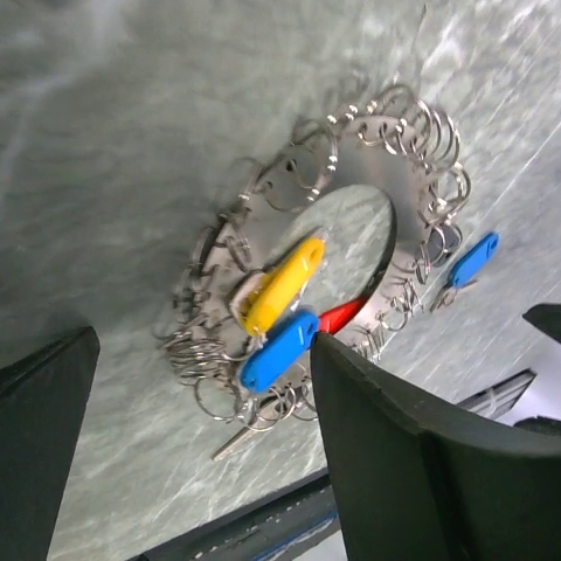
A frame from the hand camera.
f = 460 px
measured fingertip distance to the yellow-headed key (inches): 1.9
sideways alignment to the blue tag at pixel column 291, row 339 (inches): right: 1.5
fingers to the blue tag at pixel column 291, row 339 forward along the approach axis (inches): 1.3
